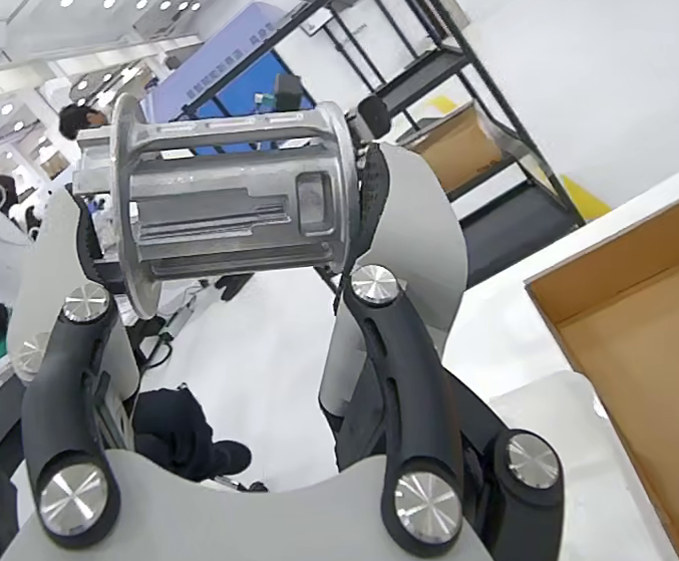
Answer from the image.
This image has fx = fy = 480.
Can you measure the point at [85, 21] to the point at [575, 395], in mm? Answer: 5900 mm
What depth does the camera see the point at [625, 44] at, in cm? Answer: 231.0 cm
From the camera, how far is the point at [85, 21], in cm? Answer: 459.9 cm
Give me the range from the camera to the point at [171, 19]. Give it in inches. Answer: 190.7 in
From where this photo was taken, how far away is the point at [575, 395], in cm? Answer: 45.1 cm
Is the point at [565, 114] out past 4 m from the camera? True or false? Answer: false
